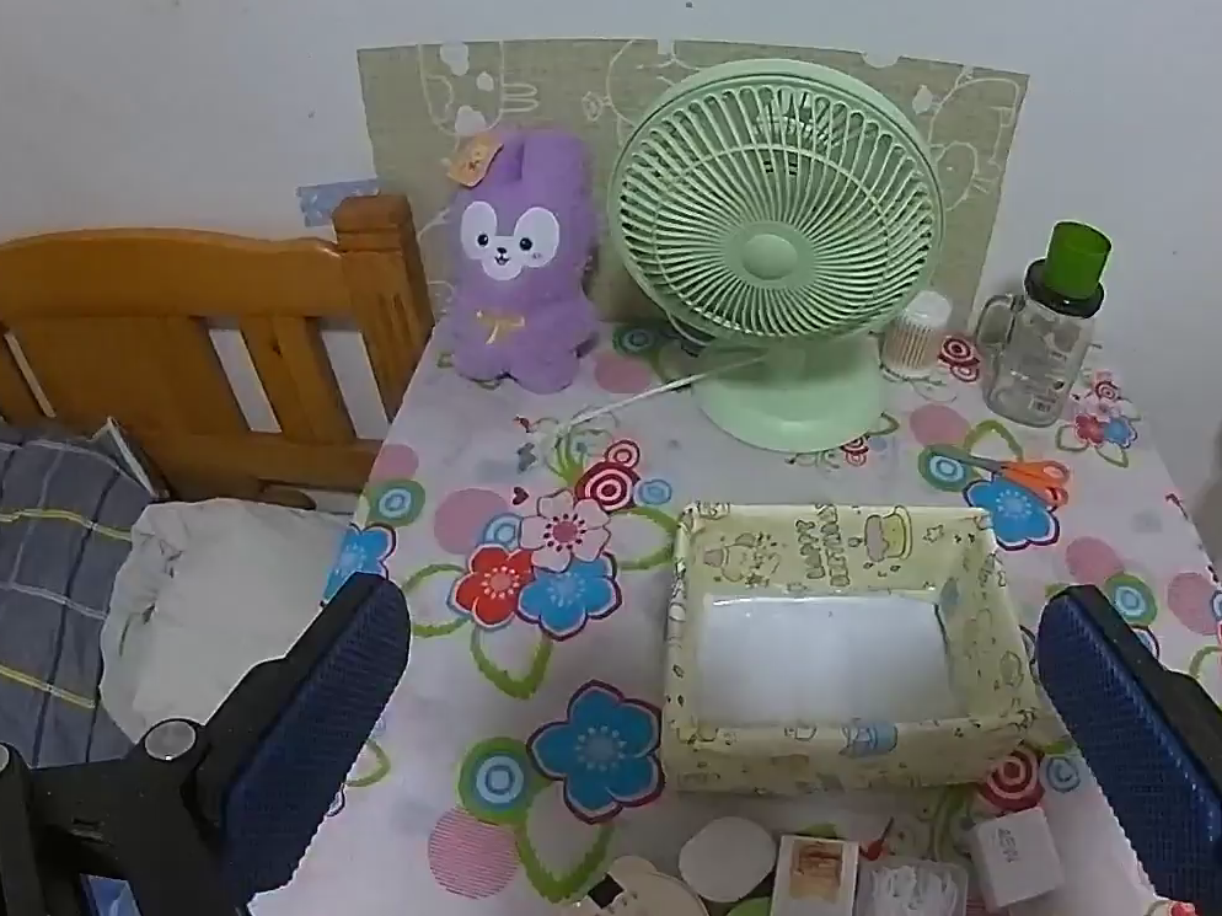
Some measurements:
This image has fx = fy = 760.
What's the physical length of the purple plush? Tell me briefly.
Roughly 220 mm.
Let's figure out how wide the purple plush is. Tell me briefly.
The purple plush: about 115 mm.
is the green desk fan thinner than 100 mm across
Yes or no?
No.
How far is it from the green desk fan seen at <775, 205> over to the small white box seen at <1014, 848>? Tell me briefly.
Estimated: 409 mm.
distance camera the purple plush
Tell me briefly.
Around 614 mm.
